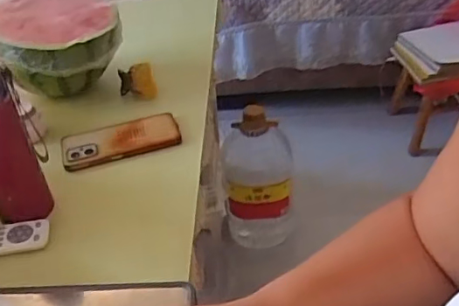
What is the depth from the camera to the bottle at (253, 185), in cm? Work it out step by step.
Opposite edges: (257, 104), (257, 249)
Physical span across the view: about 31.4 cm
Span in pixels = 249 - 104 = 145 px
Focal length: about 530 px
Depth = focal length * physical span / span in pixels = 530 * 31.4 / 145 = 114.8 cm
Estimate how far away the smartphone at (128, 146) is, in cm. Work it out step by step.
Opposite edges: (62, 157), (179, 127)
Physical span across the view: about 16.9 cm
Span in pixels = sqrt((179 - 62)^2 + (157 - 127)^2) = 121 px
Depth = focal length * physical span / span in pixels = 530 * 16.9 / 121 = 74.0 cm
